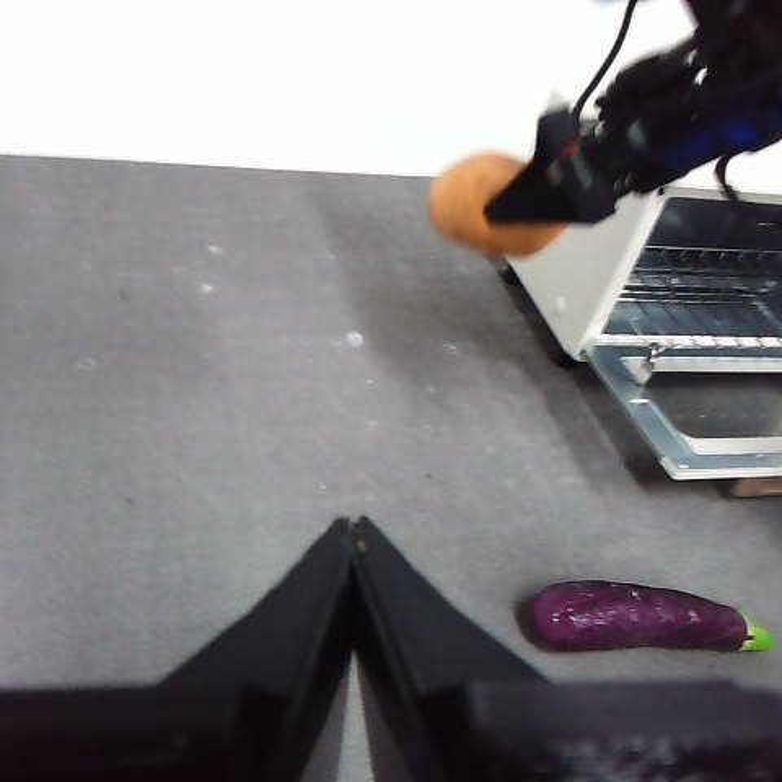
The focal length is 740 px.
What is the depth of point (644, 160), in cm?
41.0
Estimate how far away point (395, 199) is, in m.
0.901
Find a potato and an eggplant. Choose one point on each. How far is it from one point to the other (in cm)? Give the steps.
Potato: at (486, 199), depth ~ 48.3 cm
Eggplant: at (632, 616), depth ~ 45.4 cm
Offset across the image ~ 27.6 cm
Depth offset = 48.3 - 45.4 = 2.9 cm
Distance = sqrt(offset across the image**2 + depth offset**2) = sqrt(27.6**2 + 2.9**2) = 27.8 cm
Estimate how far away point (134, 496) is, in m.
0.497
